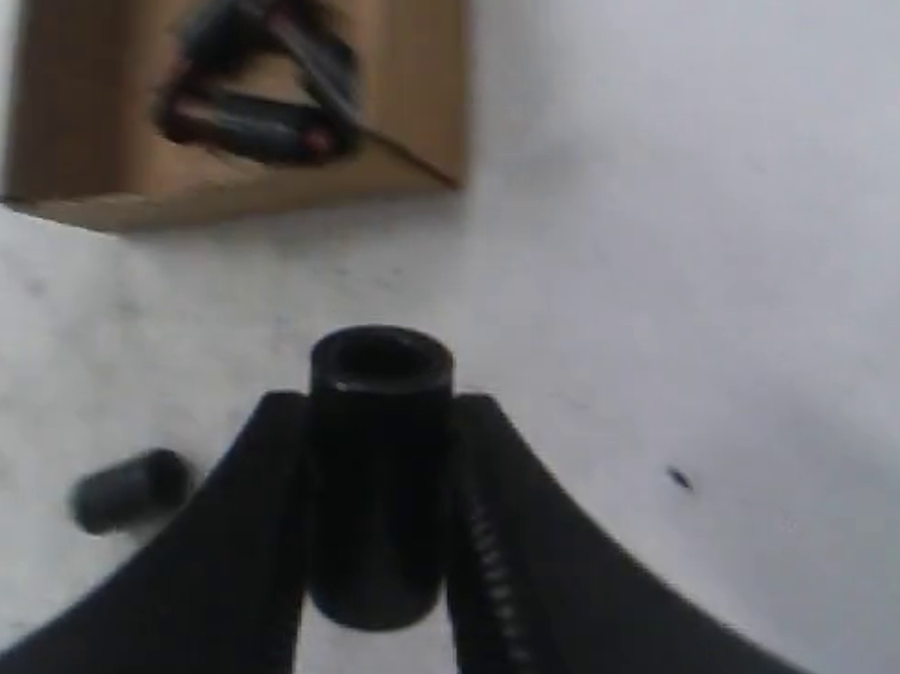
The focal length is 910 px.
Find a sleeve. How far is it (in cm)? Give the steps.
Location: (377, 455)
Edge pixels: (381, 325), (381, 630)
Apparent size = 630 - 325 = 305 px
True size ~ 3.6 cm
Depth = focal length * true size / apparent size = 910 * 3.6 / 305 = 10.7 cm
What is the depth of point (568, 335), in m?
0.206
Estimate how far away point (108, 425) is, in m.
0.295
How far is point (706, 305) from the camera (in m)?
0.188
